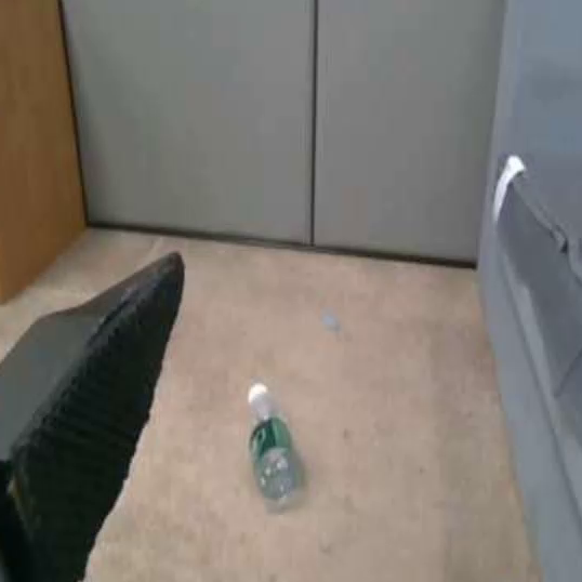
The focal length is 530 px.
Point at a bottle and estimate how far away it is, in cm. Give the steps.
Position in the image: (276, 462)
Edge pixels: (250, 450), (291, 440)
Apparent span = √((291 − 250)² + (450 − 440)²) = 42 px
Actual span ≈ 5.8 cm
Distance from the camera = focal length × actual span / apparent span = 530 × 5.8 / 42 = 73.2 cm
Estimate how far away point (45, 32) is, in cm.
111.4
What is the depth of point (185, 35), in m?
1.172
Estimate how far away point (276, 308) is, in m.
1.089
